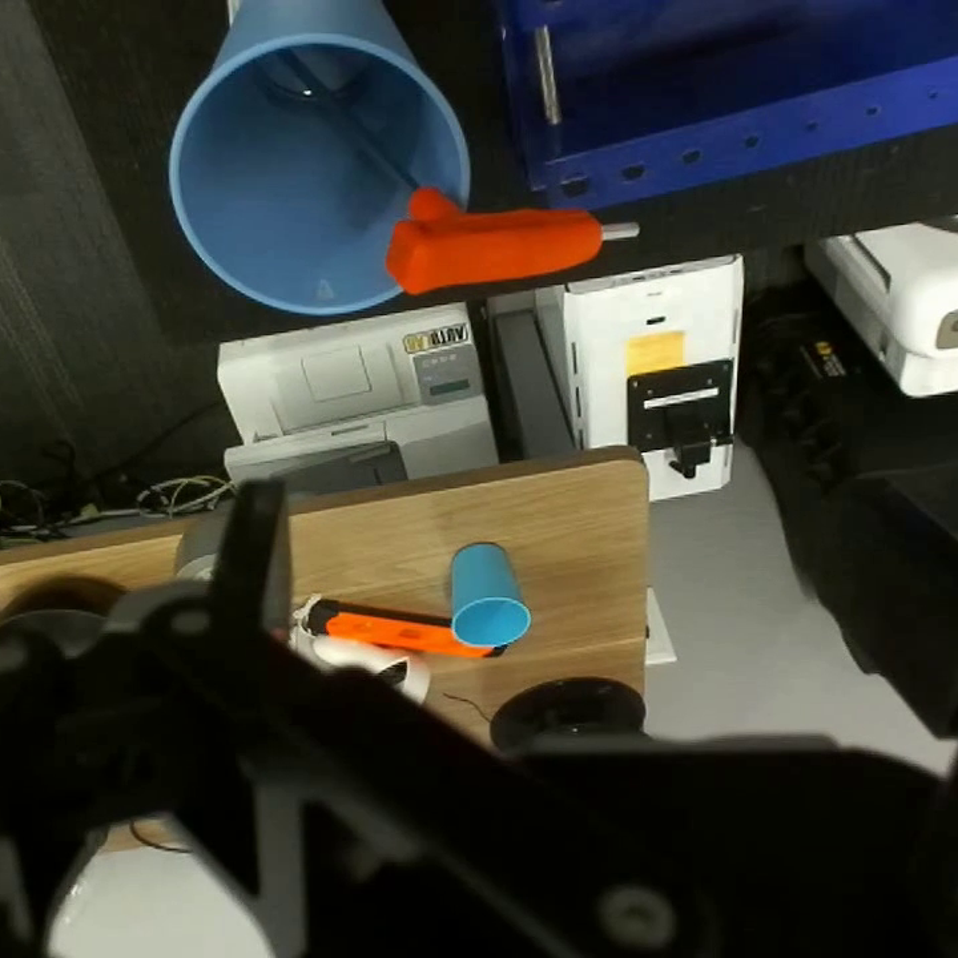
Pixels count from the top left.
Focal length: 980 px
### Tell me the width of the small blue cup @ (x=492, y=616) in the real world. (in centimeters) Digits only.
6.3

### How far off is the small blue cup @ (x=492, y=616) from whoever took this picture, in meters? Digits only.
0.908

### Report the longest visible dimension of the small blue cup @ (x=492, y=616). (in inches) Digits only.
3.9

